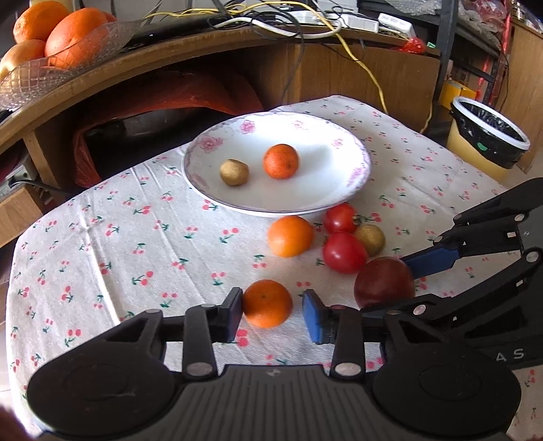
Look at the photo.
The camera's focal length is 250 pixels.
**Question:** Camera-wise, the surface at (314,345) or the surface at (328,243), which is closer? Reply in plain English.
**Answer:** Of the surface at (314,345) and the surface at (328,243), the shallower in depth is the surface at (314,345).

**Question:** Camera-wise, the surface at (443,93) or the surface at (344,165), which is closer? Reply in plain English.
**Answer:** Of the surface at (443,93) and the surface at (344,165), the shallower in depth is the surface at (344,165).

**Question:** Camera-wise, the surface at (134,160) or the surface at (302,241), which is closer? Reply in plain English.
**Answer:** Of the surface at (134,160) and the surface at (302,241), the shallower in depth is the surface at (302,241).

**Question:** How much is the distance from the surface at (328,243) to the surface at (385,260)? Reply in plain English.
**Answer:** In the real scene, the surface at (328,243) and the surface at (385,260) are separated by 4.3 centimetres, point to point.

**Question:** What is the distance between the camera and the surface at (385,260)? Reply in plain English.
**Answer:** The distance from the camera to the surface at (385,260) comes out to 14.6 centimetres.

